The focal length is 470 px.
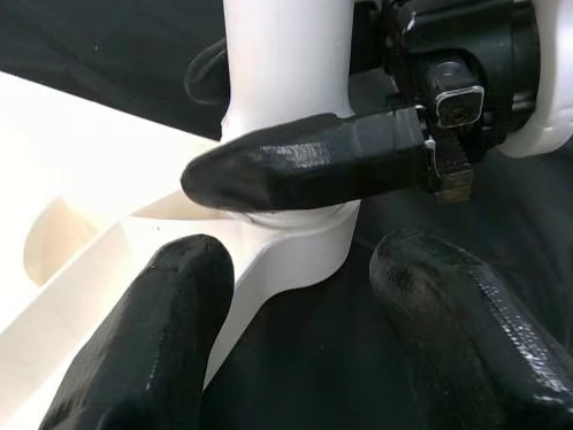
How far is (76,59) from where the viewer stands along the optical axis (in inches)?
14.42

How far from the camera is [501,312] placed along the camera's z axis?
6.6 centimetres

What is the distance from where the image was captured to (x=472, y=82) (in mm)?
117

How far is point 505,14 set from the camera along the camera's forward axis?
12.1 cm

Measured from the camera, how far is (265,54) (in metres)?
0.125

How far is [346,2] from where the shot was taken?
12.4 cm

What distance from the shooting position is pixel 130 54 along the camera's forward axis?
1.217ft

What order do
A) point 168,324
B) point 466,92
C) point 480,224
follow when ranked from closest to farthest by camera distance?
point 168,324 → point 466,92 → point 480,224

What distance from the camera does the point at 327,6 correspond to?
121mm

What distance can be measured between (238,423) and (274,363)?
2.6 centimetres

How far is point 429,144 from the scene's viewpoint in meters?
0.121

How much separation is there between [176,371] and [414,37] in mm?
103

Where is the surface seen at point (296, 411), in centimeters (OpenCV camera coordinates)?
(0.3, 7.1, 16.9)

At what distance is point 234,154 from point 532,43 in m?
0.081

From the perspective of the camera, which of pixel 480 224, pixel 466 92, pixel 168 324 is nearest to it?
pixel 168 324

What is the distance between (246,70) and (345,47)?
0.028 metres

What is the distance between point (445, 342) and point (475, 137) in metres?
0.078

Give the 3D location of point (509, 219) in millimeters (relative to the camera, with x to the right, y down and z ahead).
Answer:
(108, 2, 235)

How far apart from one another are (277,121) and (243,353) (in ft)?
0.317

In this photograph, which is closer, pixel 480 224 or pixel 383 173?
pixel 383 173

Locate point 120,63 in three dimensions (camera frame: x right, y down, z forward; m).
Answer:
(-0.130, -0.118, 0.361)

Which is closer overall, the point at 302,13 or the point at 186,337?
the point at 186,337

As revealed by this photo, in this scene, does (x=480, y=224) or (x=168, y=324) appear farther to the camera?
(x=480, y=224)
